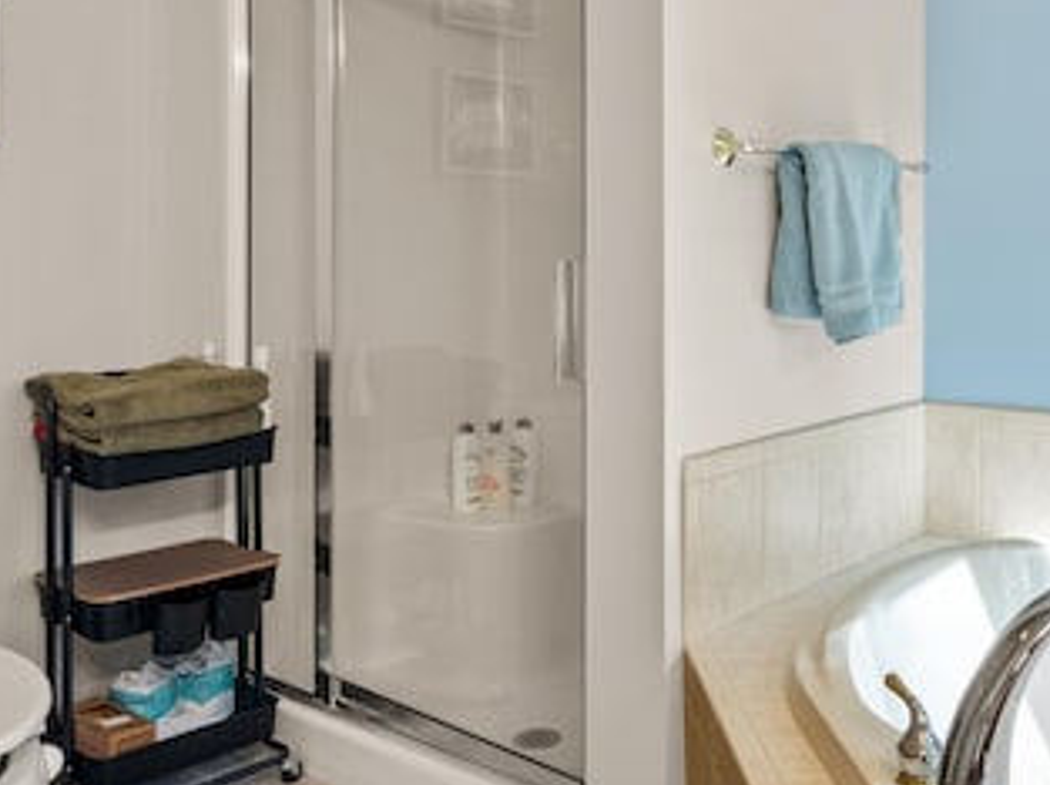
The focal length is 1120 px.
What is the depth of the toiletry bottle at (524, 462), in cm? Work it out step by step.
Endpoints: (522, 416), (522, 507)
Physical size: about 18.4 cm
Size in the image = 507 - 416 = 91 px
Depth = focal length * physical size / size in the image = 1120 * 18.4 / 91 = 226.5 cm
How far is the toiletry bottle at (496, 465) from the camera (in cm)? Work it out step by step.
Endpoints: (495, 419), (495, 510)
Physical size: about 19.1 cm
Size in the image = 510 - 419 = 91 px
Depth = focal length * physical size / size in the image = 1120 * 19.1 / 91 = 235.1 cm
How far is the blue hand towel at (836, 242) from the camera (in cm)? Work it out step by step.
Endpoints: (837, 141), (837, 344)
Physical size: about 36.4 cm
Size in the image = 344 - 141 = 203 px
Depth = focal length * physical size / size in the image = 1120 * 36.4 / 203 = 200.8 cm
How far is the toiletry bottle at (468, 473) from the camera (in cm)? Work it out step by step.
Endpoints: (468, 421), (468, 513)
Physical size: about 19.6 cm
Size in the image = 513 - 421 = 92 px
Depth = focal length * physical size / size in the image = 1120 * 19.6 / 92 = 238.6 cm
